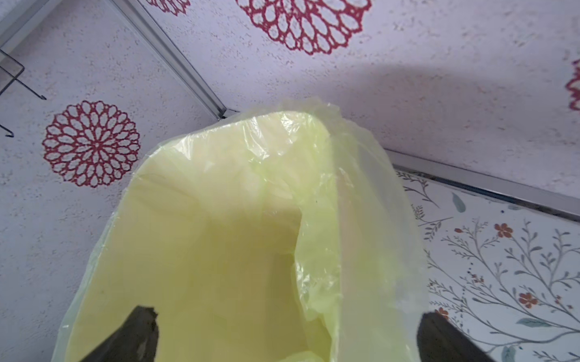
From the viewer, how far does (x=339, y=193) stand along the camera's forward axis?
0.530 ft

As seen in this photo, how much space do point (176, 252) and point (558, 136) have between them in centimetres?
43.3

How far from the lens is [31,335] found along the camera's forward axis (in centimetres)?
57.4

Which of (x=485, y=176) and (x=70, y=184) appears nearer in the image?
(x=485, y=176)

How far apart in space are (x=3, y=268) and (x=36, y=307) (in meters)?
0.11

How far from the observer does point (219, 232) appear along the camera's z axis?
1.079ft

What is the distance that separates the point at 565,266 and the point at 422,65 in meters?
0.27

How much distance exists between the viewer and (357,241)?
0.16 metres

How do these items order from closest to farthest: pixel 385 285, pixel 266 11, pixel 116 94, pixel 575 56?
1. pixel 385 285
2. pixel 575 56
3. pixel 266 11
4. pixel 116 94

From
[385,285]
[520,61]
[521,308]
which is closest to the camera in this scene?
[385,285]

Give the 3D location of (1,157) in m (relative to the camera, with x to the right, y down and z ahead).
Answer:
(-0.492, -0.038, 0.460)

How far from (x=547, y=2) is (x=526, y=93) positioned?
0.306 feet

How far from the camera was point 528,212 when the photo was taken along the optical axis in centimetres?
34.4

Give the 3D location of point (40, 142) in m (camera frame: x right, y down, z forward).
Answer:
(-0.456, -0.066, 0.493)

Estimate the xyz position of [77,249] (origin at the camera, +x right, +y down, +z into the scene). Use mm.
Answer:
(-462, 140, 593)

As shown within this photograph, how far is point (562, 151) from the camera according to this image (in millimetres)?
314

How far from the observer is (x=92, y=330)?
8.22 inches

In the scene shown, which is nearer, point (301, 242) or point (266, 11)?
point (301, 242)

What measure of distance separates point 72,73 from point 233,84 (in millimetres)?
297

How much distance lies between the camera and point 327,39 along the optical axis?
356mm

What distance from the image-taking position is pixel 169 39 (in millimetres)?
581

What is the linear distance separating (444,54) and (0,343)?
0.88 metres
